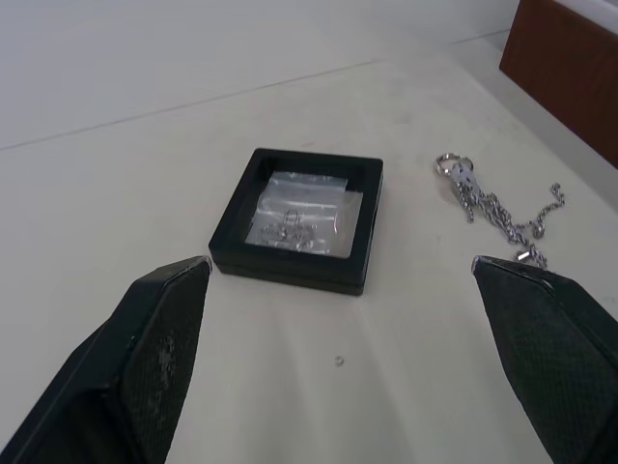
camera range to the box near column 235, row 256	166 millimeters
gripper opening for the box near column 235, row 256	69 millimeters
